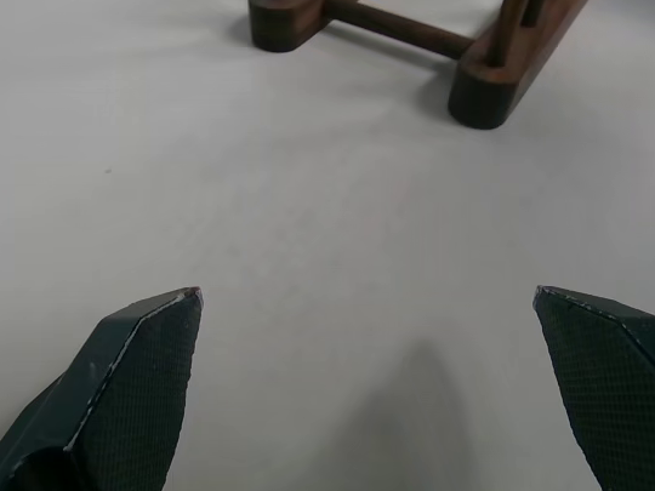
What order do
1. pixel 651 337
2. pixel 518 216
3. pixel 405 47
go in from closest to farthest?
pixel 651 337 → pixel 518 216 → pixel 405 47

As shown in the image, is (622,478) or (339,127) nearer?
(622,478)

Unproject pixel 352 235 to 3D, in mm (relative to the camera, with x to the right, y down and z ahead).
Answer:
(8, -3, 149)

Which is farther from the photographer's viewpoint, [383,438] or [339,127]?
[339,127]

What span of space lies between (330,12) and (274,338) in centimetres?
16.1

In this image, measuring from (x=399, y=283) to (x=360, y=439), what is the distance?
0.154 ft

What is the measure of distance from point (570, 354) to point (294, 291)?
0.073m

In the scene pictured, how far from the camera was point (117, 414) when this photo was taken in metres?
0.063

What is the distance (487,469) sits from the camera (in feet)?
0.347

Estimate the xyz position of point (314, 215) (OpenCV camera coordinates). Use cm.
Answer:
(-0.4, -1.0, 15.4)

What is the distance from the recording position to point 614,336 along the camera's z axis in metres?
0.074

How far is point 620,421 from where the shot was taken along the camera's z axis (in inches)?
2.84

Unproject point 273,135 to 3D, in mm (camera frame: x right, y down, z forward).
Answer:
(-20, -41, 179)

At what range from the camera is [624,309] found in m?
0.079

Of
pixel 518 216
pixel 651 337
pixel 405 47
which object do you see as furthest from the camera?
pixel 405 47

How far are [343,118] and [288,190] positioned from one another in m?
0.045

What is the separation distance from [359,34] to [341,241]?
0.128 metres

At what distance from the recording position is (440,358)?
124mm

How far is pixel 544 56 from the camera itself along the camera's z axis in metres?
0.200

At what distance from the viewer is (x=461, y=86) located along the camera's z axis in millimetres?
177

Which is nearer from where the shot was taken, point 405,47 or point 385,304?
point 385,304

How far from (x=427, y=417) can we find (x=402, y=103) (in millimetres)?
128

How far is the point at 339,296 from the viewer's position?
135mm
